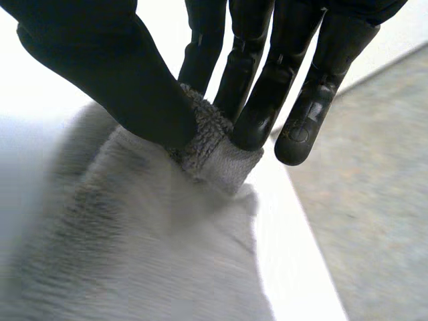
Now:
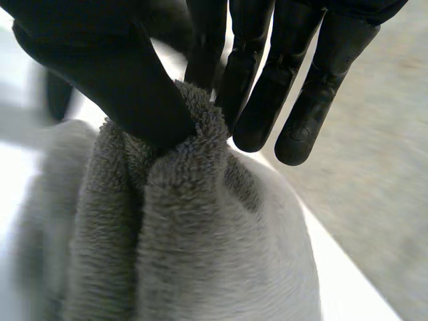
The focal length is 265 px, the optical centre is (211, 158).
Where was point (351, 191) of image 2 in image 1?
[371, 247]
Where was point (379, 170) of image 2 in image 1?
[411, 237]
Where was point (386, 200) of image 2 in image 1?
[408, 270]
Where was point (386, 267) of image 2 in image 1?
out of view
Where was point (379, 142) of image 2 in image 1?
[421, 208]
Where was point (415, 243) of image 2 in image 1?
out of view
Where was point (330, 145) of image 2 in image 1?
[365, 192]
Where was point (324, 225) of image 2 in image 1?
[329, 271]
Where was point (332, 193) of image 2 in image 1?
[350, 242]
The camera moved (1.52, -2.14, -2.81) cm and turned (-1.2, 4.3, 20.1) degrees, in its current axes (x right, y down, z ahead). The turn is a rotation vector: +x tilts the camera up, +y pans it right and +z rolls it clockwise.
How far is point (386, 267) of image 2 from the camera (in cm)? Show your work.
Match in image 1: out of view, so can't triangulate
Depth by eye ~ 53.8 cm
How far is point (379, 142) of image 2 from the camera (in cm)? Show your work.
Match in image 1: (421, 208)
Lens distortion: small
Without the rotation = (421, 208) rotated by (1.2, -4.3, -20.1) degrees = (394, 132)
Disparity in x = 394 - 379 = 15 px
Pixels from centre = 394 - 211 = 183 px
Depth = (focal length * move right - pixels from centre * move ahead) / disparity = (265 * 1.52 - 183 * (-2.81)) / 15 = (402.8 - (-514.23)) / 15 = 917.03 / 15 = 61.1 cm
